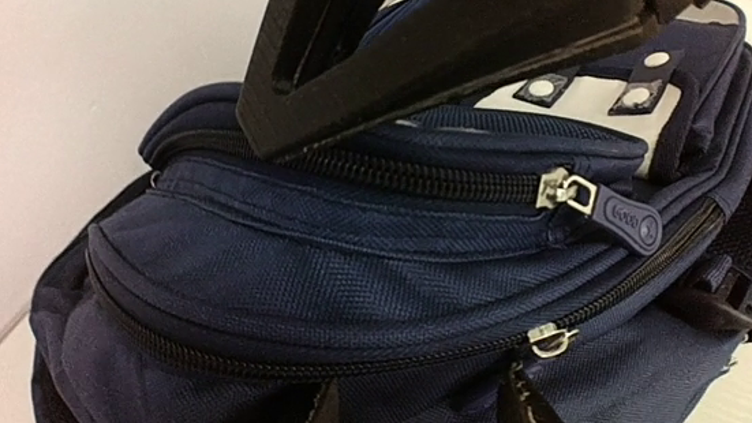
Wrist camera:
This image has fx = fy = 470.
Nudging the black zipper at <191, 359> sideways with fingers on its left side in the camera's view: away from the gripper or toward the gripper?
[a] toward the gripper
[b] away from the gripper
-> a
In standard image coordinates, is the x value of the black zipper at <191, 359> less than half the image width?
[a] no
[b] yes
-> b
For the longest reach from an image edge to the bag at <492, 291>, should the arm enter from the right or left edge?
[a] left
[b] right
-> a
